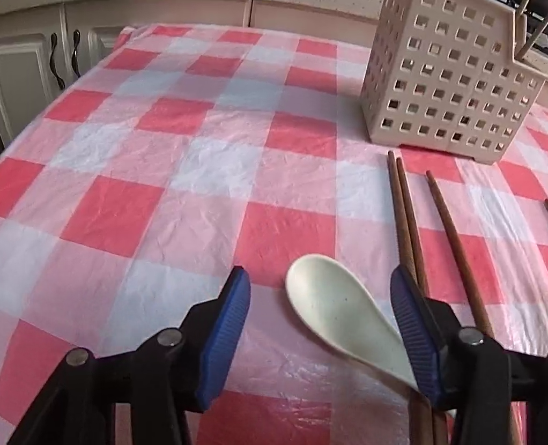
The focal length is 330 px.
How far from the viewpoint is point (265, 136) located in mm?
259

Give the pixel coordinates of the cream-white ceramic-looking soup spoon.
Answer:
[343,313]

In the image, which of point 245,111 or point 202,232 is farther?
point 245,111

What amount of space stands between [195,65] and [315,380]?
34.1cm

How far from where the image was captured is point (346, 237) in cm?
19.8

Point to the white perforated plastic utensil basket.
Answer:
(451, 91)

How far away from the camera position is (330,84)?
1.113 ft

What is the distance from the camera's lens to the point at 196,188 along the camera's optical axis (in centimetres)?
21.4

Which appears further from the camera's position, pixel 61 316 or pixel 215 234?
pixel 215 234

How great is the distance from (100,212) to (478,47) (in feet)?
0.950

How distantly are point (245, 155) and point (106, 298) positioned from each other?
0.140m

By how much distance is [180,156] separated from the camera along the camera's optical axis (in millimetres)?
234

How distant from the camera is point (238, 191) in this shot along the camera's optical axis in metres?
0.216

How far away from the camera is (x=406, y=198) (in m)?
0.222

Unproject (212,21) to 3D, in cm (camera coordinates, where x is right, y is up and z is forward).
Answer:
(-10.9, 31.5, 45.2)

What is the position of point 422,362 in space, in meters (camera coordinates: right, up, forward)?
(0.039, -0.040, 0.079)

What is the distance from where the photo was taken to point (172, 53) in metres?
0.366

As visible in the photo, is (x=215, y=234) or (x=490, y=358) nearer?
(x=490, y=358)

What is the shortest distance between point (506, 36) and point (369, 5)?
0.899 ft
